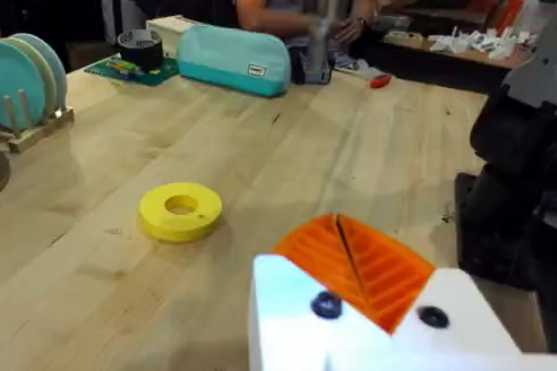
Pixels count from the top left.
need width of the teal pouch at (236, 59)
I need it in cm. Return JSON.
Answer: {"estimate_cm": 10.3}
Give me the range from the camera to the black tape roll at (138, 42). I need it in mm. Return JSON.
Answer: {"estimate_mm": 813}
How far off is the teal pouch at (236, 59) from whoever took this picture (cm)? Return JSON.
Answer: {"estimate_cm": 76.4}
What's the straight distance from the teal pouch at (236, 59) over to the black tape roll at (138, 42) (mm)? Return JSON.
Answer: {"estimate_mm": 204}
